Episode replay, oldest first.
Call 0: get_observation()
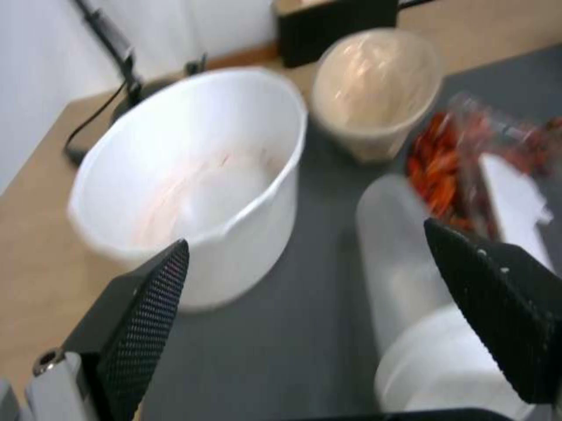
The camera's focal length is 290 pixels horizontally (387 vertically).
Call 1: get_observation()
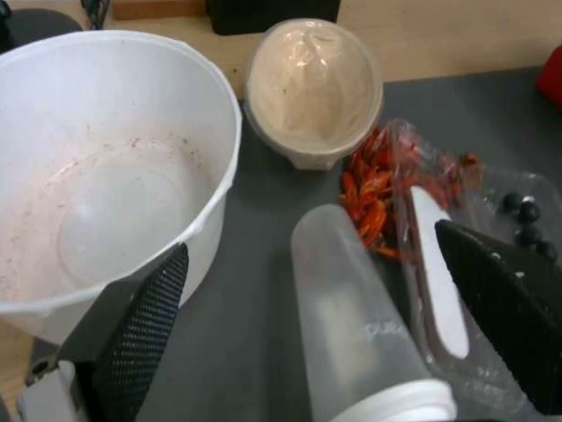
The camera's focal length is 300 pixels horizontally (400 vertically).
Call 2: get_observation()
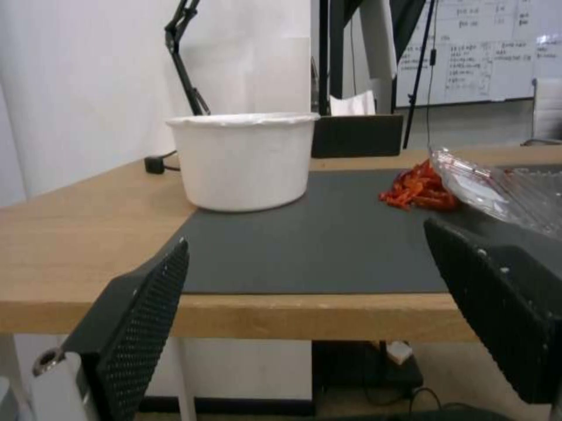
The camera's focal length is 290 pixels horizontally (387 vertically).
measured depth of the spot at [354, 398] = 117.5 centimeters
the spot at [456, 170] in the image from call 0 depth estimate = 31.0 centimeters
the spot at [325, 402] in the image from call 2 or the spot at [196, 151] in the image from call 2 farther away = the spot at [325, 402] in the image from call 2
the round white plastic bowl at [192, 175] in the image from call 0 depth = 40.2 centimeters
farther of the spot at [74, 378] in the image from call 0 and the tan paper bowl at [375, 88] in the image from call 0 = the tan paper bowl at [375, 88] in the image from call 0
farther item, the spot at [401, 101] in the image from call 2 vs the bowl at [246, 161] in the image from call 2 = the spot at [401, 101] in the image from call 2
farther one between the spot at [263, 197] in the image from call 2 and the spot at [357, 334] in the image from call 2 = the spot at [263, 197] in the image from call 2
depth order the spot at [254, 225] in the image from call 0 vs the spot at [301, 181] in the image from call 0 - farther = the spot at [301, 181] in the image from call 0
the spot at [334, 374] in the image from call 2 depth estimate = 123.2 centimeters
